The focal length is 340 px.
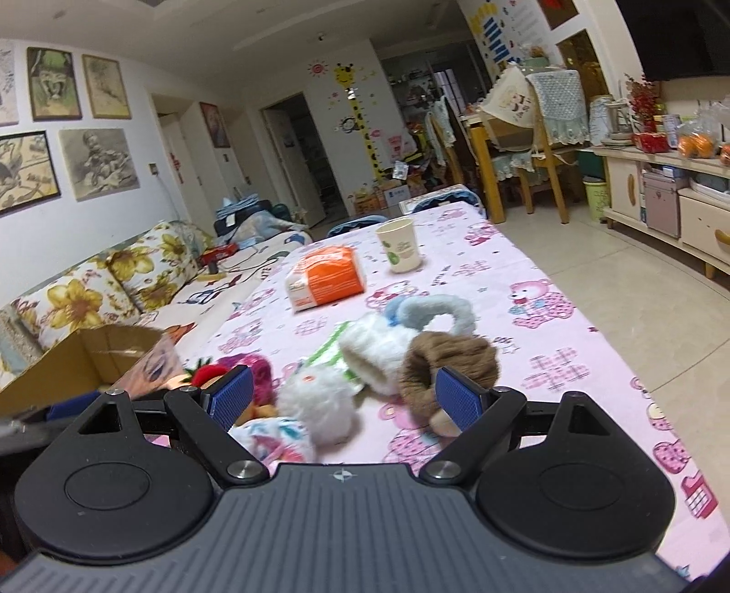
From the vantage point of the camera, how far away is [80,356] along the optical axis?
47.6 cm

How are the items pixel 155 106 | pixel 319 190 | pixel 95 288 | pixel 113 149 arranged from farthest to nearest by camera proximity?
pixel 319 190 > pixel 155 106 > pixel 113 149 > pixel 95 288

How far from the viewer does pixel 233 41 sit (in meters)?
2.257

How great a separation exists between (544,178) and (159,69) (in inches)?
120.13

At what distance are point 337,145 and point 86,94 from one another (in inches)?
118.70

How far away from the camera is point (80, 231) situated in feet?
4.285

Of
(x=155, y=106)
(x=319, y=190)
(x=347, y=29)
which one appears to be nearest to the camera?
(x=155, y=106)

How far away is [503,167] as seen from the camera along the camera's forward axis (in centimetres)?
194.3

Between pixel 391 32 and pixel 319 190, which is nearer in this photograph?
pixel 391 32

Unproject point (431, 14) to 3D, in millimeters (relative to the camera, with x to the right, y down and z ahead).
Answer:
(1006, -3136, 2784)

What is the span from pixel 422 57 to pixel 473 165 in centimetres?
280.7

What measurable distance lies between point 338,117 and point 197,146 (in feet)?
5.994

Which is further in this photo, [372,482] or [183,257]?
[183,257]

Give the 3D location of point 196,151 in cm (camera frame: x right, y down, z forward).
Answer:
(-133.6, -126.5, 268.9)

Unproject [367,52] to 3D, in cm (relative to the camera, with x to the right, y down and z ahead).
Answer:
(29.6, -285.5, 332.9)

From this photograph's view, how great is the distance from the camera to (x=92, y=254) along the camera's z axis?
136.9cm

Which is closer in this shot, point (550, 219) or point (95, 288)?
point (95, 288)

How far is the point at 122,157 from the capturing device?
1.626 meters

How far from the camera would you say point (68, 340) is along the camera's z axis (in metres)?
0.455

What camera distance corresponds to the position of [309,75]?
3531 mm

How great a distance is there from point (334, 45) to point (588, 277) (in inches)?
141.83

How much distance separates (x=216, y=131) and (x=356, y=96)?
5.905ft

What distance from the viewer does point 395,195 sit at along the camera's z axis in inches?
146.47
